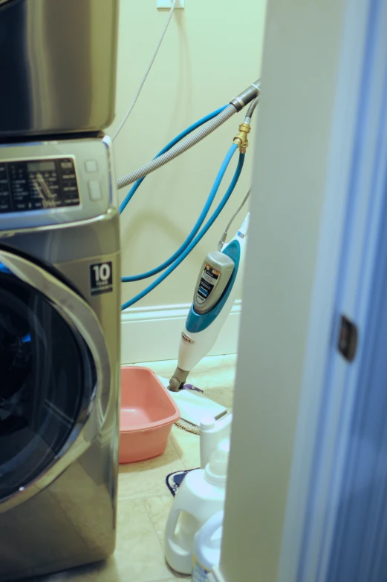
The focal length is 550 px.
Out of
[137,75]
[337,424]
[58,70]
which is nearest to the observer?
[337,424]

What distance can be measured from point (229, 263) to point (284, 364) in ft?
2.54

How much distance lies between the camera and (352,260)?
0.51 meters

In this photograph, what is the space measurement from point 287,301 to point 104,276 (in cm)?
34

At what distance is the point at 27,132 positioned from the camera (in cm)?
78

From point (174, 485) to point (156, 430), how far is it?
138 mm

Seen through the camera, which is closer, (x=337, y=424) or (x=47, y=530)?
(x=337, y=424)

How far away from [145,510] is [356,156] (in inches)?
41.2

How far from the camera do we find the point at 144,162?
1680 mm

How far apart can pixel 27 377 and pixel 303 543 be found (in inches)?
19.9

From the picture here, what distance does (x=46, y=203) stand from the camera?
0.79 meters

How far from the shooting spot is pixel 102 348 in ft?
2.96

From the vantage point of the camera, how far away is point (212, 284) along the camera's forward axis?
4.71ft

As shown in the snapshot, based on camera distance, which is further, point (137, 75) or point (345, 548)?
point (137, 75)

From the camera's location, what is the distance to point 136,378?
5.18ft

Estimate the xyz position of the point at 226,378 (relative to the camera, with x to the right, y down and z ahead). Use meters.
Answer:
(0.11, 0.29, 1.82)

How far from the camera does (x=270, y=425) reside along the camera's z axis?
71cm

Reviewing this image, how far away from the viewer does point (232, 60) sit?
64.8 inches

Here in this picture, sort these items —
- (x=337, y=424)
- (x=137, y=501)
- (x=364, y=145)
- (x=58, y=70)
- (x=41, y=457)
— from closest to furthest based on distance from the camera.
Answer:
(x=364, y=145) → (x=337, y=424) → (x=58, y=70) → (x=41, y=457) → (x=137, y=501)

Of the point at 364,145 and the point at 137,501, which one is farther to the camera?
the point at 137,501

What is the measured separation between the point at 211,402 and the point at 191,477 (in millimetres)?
559

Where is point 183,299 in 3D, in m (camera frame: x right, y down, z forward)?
(-0.04, 0.03, 1.88)

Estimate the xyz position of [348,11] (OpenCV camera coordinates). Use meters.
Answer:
(0.13, -0.24, 0.47)
